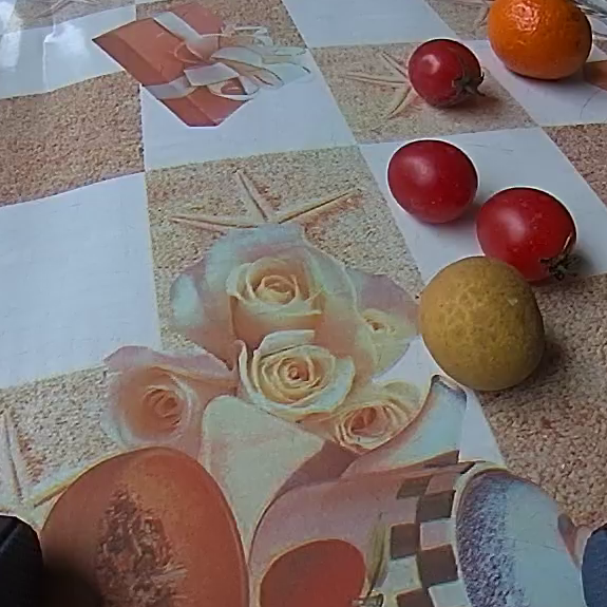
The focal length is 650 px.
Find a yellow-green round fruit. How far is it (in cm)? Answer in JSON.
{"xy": [482, 327], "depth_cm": 12.2}
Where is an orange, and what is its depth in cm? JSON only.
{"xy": [542, 37], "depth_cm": 19.8}
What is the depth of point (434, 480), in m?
0.123
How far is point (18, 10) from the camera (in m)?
0.267
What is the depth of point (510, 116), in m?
0.203
